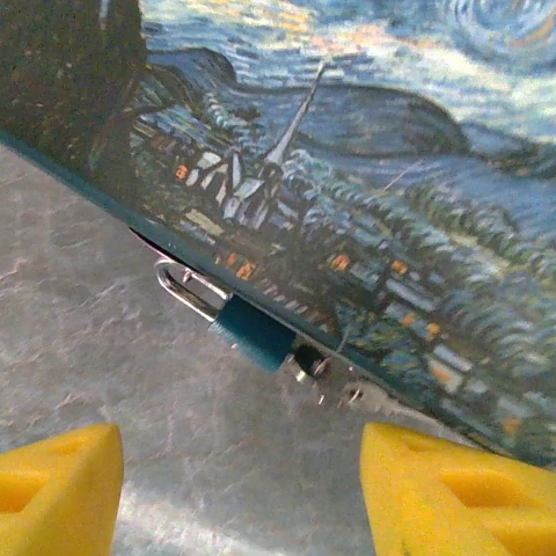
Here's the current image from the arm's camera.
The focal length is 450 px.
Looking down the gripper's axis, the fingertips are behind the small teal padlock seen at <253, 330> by 47 millimetres.
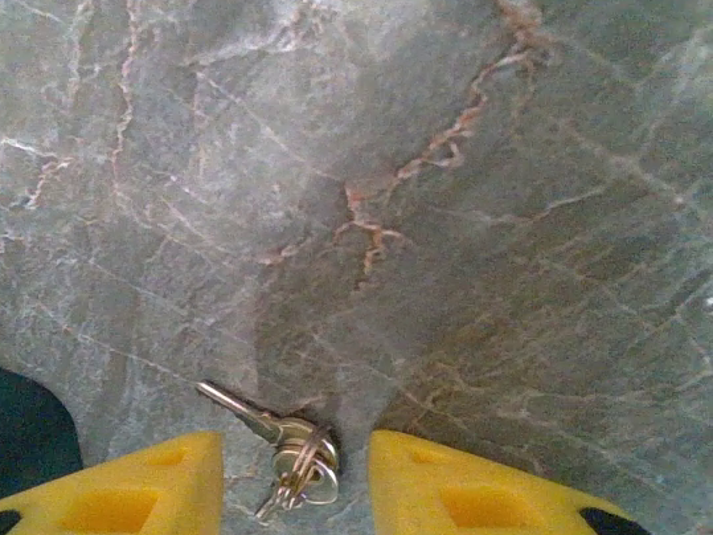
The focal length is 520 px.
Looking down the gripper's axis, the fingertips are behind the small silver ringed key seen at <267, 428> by 5 millimetres.
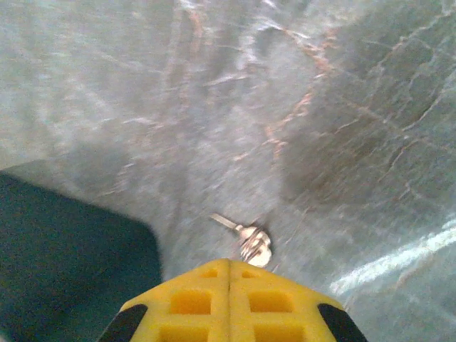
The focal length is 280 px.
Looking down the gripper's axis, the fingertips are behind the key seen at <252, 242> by 30 millimetres.
